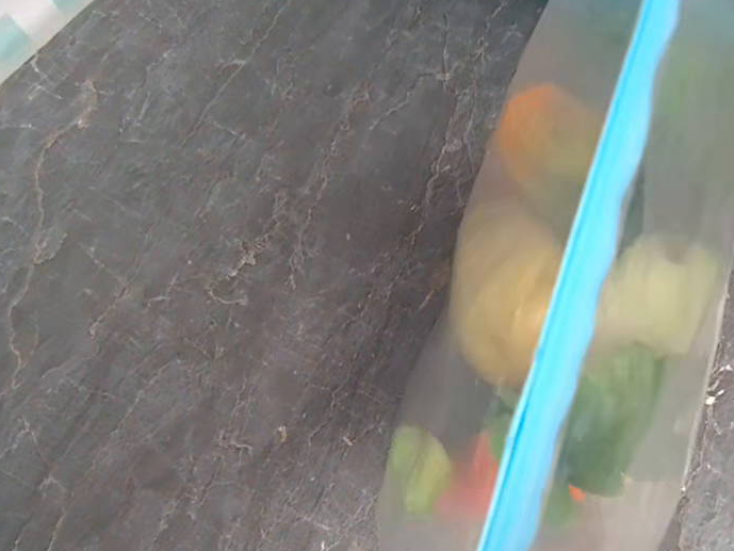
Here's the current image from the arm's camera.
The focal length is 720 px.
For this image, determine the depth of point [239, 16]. 53.9 cm
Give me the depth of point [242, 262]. 46.8 cm
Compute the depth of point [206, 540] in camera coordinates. 40.6 cm
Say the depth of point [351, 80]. 49.9 cm
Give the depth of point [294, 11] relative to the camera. 53.0 cm
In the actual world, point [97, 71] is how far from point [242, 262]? 18.5 cm
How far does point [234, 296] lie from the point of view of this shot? 46.0 cm
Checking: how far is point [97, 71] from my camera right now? 55.0 cm
